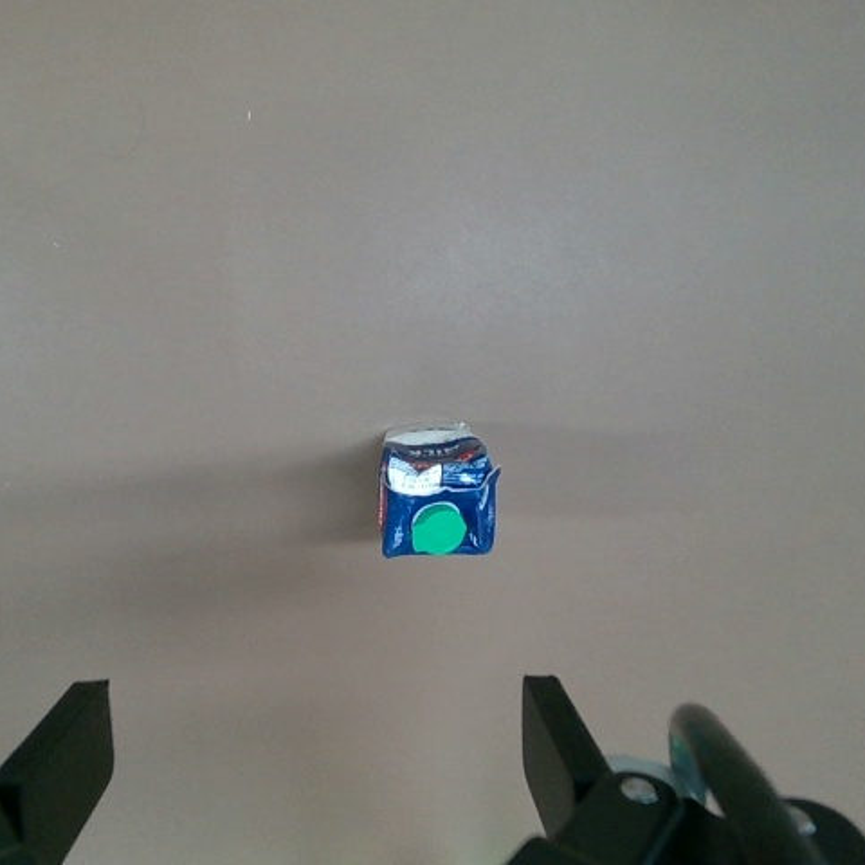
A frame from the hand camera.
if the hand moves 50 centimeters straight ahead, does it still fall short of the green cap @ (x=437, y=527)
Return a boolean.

False

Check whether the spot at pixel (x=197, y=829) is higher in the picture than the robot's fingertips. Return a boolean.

False.

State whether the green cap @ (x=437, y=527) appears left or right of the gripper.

Confirmed: right.

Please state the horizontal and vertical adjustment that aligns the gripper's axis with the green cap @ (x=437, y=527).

Go 5.9 centimeters right and 2.7 centimeters down.

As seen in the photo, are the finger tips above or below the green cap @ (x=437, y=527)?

The finger tips appear below the green cap @ (x=437, y=527) in the photo.

